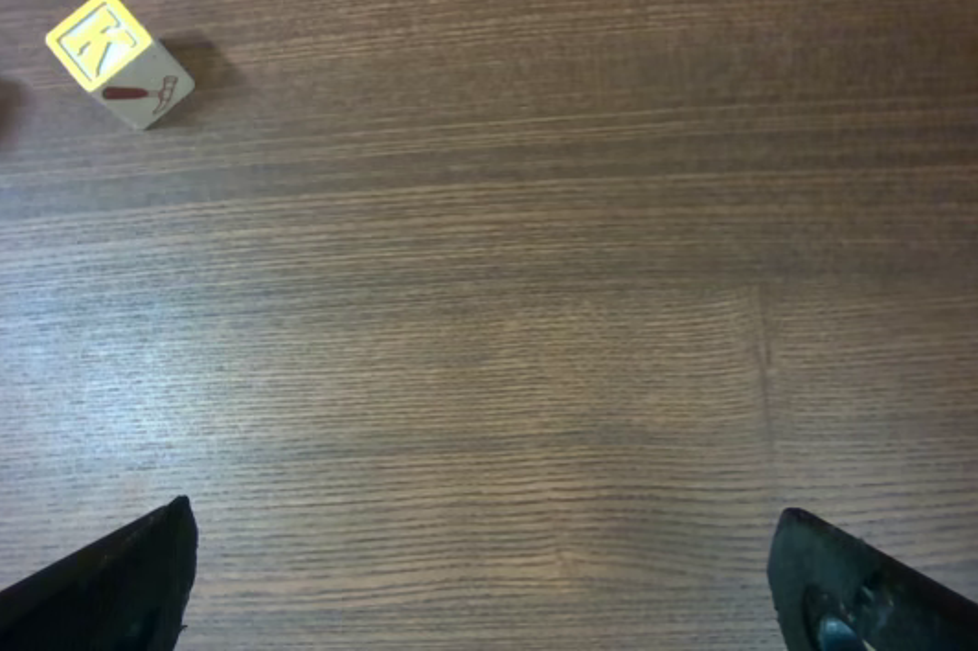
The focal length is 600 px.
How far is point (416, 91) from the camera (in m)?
0.234
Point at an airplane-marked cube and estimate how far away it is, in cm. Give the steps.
Position in the image: (118, 63)
Opposite edges: (89, 91), (147, 35)
Size in pixels = √((147 - 89)² + (91 - 35)²) = 81 px
True size ≈ 2.8 cm
Distance from the camera = focal length · true size / size in pixels = 600 · 2.8 / 81 = 20.7 cm
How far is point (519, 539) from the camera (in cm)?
20.7
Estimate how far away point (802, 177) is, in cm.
22.2
